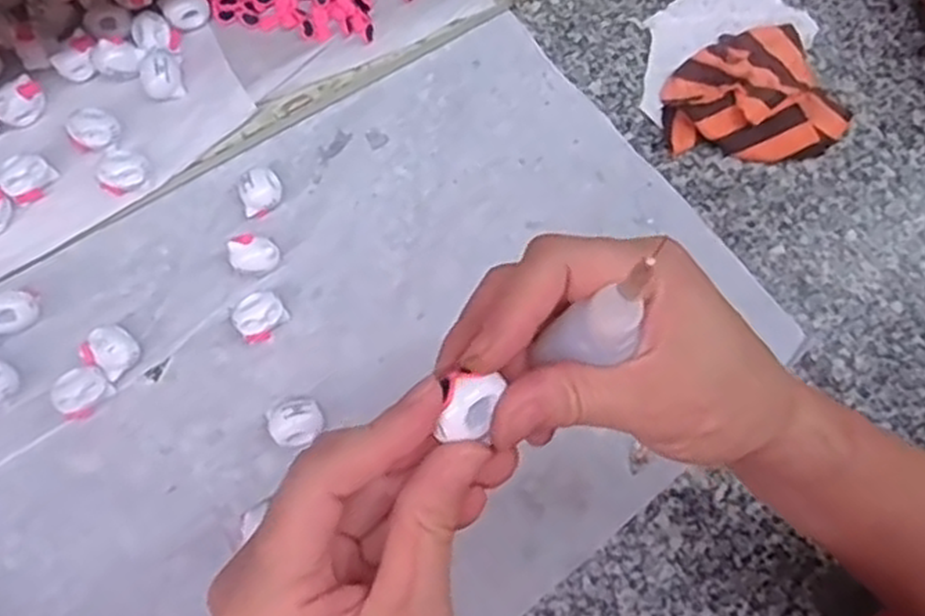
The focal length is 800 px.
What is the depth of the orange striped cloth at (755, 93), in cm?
48.8
